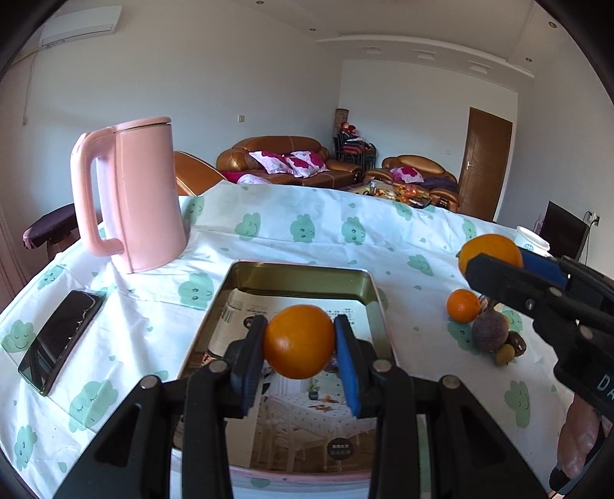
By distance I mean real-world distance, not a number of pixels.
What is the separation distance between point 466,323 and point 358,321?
0.504ft

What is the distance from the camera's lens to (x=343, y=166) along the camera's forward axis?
3.426m

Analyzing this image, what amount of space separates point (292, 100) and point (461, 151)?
3043mm

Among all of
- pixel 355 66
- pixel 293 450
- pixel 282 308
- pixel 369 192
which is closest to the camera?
pixel 293 450

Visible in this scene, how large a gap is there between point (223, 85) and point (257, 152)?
3.249 ft

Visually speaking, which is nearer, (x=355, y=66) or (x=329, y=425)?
(x=329, y=425)

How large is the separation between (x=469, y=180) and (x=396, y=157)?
145.1 centimetres

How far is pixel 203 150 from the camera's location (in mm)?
2244

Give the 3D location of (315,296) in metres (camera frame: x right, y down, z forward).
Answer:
(0.018, 0.039, 0.271)

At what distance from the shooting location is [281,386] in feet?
0.564

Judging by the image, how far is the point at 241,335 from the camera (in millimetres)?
214

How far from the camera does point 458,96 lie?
267.3 cm

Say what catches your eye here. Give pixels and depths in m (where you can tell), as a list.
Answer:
- black phone (61, 340)
- printed paper (307, 415): 0.151 m
- small tangerine (463, 305): 0.231 m
- open tin box (374, 303): 0.217 m
- orange (298, 341): 0.098 m
- dark purple fruit (490, 331): 0.184 m

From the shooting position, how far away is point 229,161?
2.341 m

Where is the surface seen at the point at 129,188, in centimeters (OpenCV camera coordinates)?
(-22.2, -9.6, 23.4)

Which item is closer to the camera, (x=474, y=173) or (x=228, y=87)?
(x=228, y=87)

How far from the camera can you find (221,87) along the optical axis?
202.6 centimetres

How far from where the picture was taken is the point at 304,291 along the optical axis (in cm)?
27.1
